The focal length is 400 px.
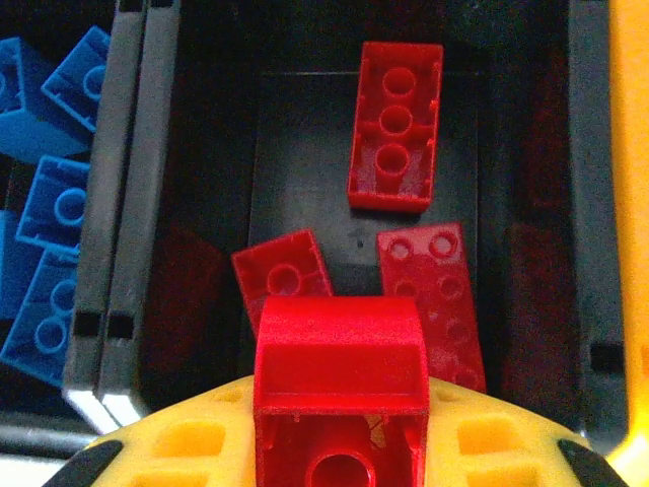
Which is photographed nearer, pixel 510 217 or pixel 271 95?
pixel 510 217

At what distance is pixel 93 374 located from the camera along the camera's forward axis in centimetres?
9.7

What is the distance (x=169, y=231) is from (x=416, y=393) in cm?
7.5

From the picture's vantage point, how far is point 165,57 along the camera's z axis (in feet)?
0.349

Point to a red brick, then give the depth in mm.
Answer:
(340, 355), 67 mm

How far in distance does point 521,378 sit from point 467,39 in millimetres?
126

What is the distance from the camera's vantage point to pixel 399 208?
0.160m

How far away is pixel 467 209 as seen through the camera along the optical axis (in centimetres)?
16.8

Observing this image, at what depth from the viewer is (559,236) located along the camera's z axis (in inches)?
3.86

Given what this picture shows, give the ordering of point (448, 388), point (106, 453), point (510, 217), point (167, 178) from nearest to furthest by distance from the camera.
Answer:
point (106, 453) < point (448, 388) < point (167, 178) < point (510, 217)

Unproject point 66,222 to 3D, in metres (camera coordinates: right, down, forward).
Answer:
(-0.093, -0.009, 0.142)

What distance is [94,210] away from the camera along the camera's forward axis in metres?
0.103

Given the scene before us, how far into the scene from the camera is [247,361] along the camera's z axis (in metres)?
0.166

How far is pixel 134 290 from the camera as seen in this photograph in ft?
0.320

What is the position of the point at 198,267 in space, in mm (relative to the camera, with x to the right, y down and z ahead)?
(-40, 6, 126)

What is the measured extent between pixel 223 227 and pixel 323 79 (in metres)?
0.087

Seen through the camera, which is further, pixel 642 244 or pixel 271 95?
pixel 271 95

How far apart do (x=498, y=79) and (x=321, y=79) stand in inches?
2.98
